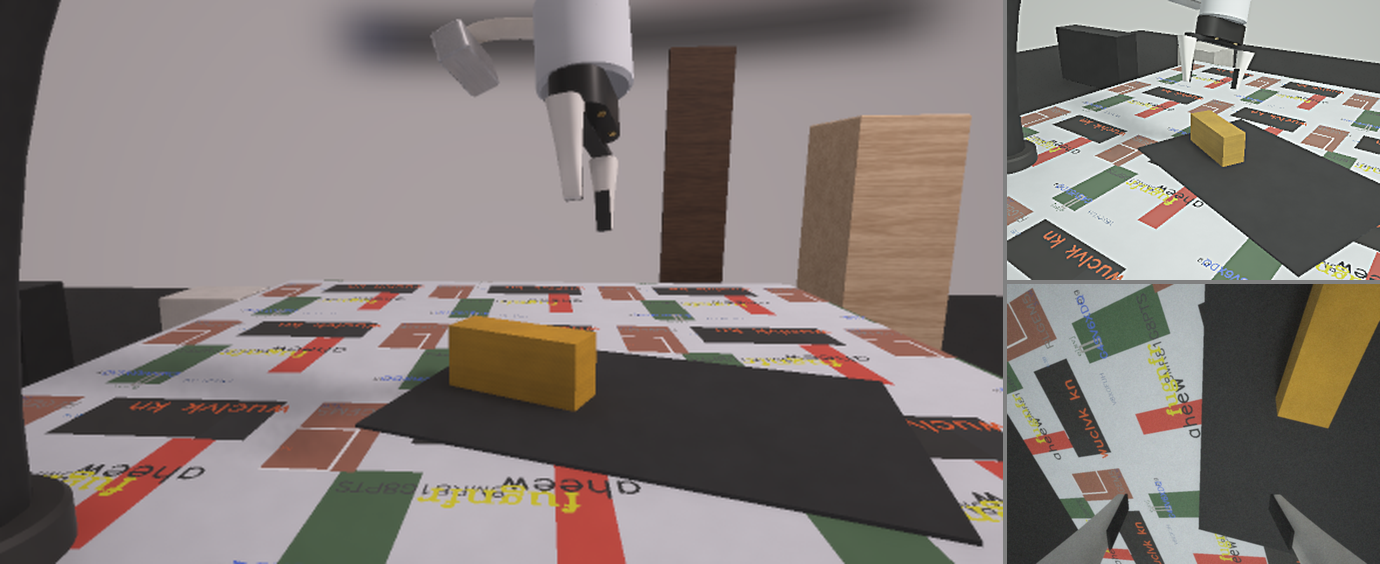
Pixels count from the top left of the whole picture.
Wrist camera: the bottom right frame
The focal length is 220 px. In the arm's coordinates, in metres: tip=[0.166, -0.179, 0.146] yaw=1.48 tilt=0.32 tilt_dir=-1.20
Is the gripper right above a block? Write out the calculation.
Block: at (1327, 350)
Going straight down, the gripper lands at: (1233, 411)
Gap right in the picture ≈ 0.070 m
Gap up in the picture ≈ 0.075 m
Picture right, in the arm's axes = (cos(yaw), sin(yaw)) = (cos(1.48), sin(1.48)) = (0.091, 0.996)
Picture up, in the arm's axes = (-sin(yaw), cos(yaw)) = (-0.996, 0.091)
Move = gap right * picture right + gap up * picture up = 0.070 * (0.091, 0.996) + 0.075 * (-0.996, 0.091) = (-0.068, 0.077) m
New position = tip + move = (0.166, -0.179) + (-0.068, 0.077) = (0.098, -0.102) m
Length of the move = sqrt((-0.068)^2 + 0.077^2) = 0.103 m
Lined up (within 0.02 m)? 0.103 >= 0.02, so no
